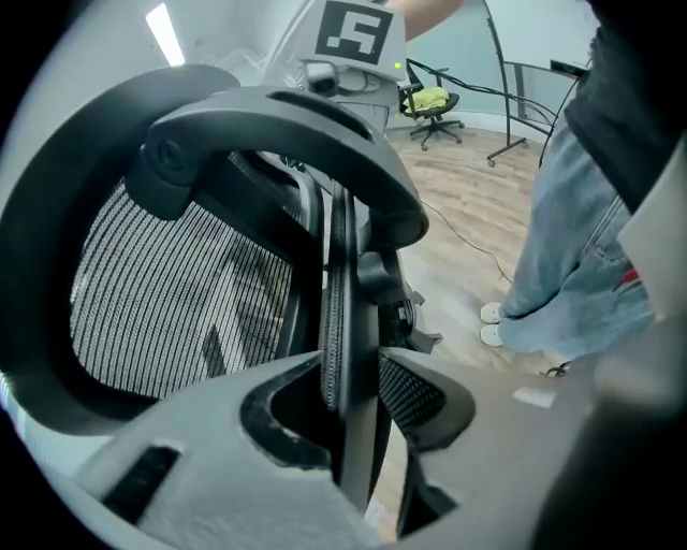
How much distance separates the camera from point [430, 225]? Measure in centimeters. 115.7
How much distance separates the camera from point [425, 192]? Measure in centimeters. 129.6
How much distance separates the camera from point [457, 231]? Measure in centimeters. 101.6
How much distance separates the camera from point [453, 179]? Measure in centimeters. 117.8
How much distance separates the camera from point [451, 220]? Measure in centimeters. 107.6
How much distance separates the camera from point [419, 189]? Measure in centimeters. 134.9
